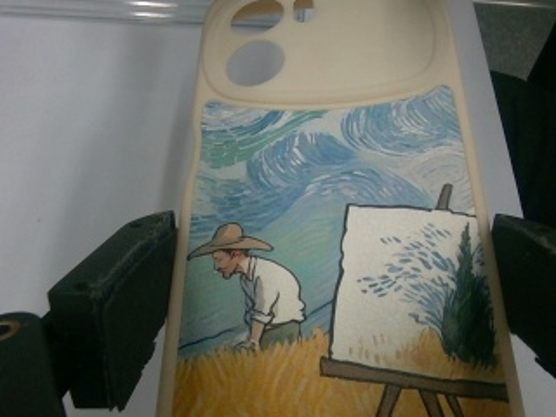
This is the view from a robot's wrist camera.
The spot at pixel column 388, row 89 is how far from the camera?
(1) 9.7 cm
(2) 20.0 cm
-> 1
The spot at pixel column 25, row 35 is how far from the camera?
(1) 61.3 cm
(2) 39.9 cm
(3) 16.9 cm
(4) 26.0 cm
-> 4
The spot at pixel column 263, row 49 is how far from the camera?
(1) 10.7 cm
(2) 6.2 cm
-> 1
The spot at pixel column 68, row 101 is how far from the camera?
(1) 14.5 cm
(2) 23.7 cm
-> 2
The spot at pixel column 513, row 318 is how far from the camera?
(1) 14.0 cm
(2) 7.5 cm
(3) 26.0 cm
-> 2
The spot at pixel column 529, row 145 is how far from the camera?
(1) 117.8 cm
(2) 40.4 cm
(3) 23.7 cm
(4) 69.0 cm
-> 3
